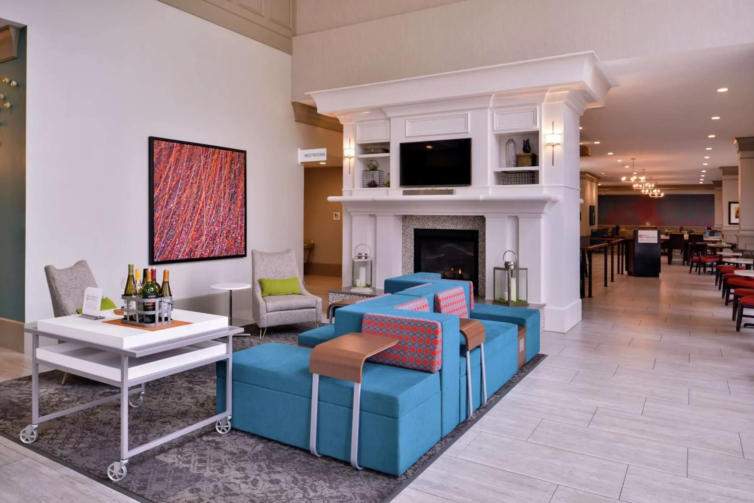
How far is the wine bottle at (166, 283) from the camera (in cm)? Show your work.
Edge pixels: (165, 269), (169, 297)
Real span ≈ 17.7 cm
Span in the image = sqrt((169 - 165)^2 + (297 - 269)^2) = 28 px
Focal length ≈ 530 px
Distance from the camera = focal length * real span / span in the image = 530 * 17.7 / 28 = 335.0 cm
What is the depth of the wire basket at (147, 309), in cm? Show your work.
Edge pixels: (122, 309), (172, 312)
Real span ≈ 29.3 cm
Span in the image = sqrt((172 - 122)^2 + (312 - 309)^2) = 50 px
Distance from the camera = focal length * real span / span in the image = 530 * 29.3 / 50 = 310.6 cm
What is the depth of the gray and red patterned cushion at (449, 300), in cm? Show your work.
Edge pixels: (435, 306), (468, 306)
Real span ≈ 27.0 cm
Span in the image = 468 - 435 = 33 px
Distance from the camera = focal length * real span / span in the image = 530 * 27.0 / 33 = 433.6 cm
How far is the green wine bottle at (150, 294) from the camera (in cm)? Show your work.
Edge pixels: (149, 269), (149, 324)
Real span ≈ 32.5 cm
Span in the image = 324 - 269 = 55 px
Distance from the camera = focal length * real span / span in the image = 530 * 32.5 / 55 = 313.2 cm
